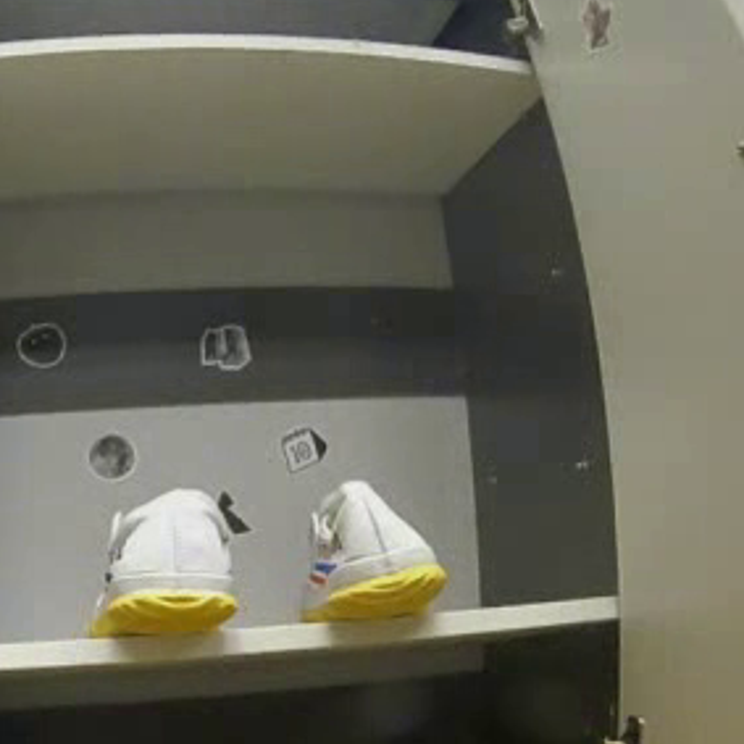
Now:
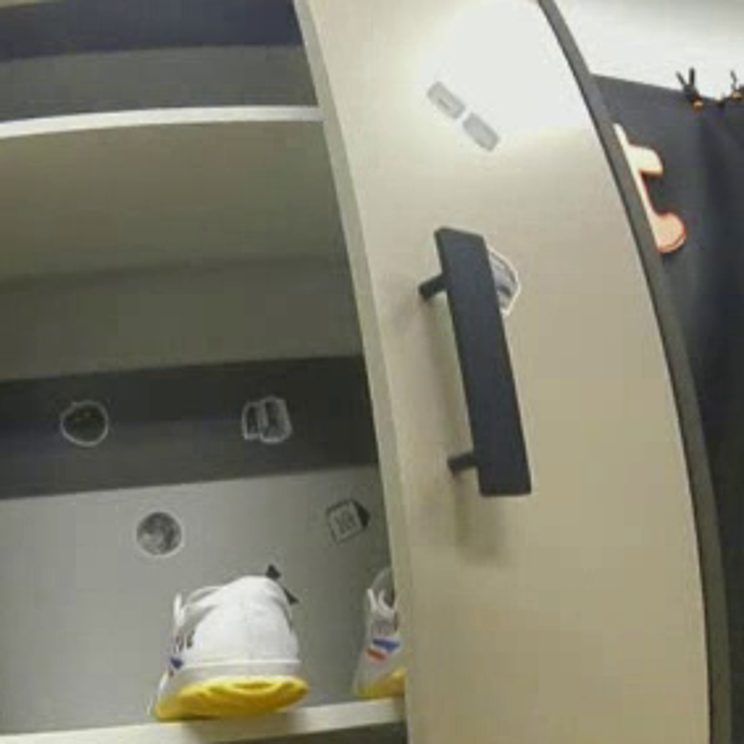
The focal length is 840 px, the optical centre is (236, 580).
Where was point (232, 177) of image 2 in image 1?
[204, 107]
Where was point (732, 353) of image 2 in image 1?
hidden
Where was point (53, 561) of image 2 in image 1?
[4, 480]
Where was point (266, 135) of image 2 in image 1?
[239, 64]
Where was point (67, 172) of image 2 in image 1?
[30, 95]
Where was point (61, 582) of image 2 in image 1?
[11, 501]
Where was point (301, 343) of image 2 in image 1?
[263, 272]
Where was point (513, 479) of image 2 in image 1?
moved
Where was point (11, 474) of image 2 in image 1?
out of view
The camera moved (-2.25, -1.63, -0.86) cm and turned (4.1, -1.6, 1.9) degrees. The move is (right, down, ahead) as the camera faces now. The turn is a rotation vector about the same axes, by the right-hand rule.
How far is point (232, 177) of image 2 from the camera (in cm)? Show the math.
In image 1: (204, 107)
Lens distortion: too large to triangulate
Depth ≈ 56.4 cm
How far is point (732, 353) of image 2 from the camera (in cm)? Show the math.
In image 1: hidden, so can't triangulate
Depth ≈ 99.0 cm
